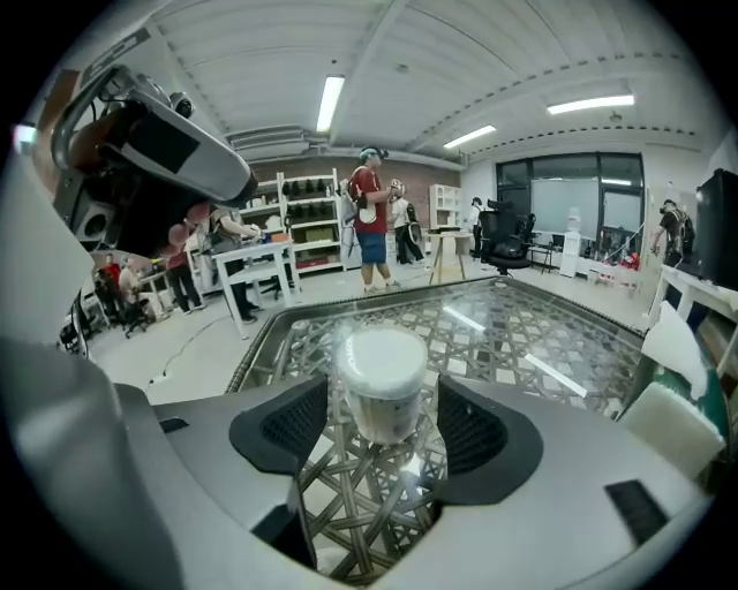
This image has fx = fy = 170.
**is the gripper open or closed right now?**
it's open

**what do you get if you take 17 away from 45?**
45 minus 17 is 28.

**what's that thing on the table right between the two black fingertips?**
it's a small whitish tub or jar with a round white lid.

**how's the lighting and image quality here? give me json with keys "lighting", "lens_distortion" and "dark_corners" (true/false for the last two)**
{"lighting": "bright indoor ceiling lights", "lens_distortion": true, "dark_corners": true}

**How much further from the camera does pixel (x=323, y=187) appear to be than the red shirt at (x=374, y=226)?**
1.24 m

